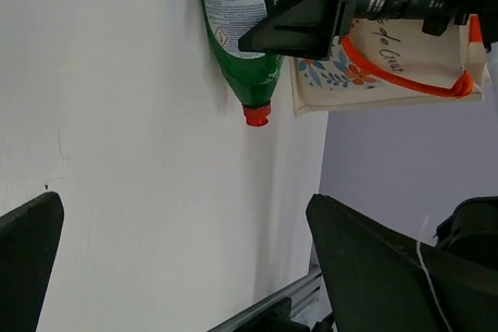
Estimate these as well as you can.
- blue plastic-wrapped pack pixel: No blue plastic-wrapped pack in view.
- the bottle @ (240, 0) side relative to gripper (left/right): right
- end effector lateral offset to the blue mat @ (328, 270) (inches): Blue mat not visible.
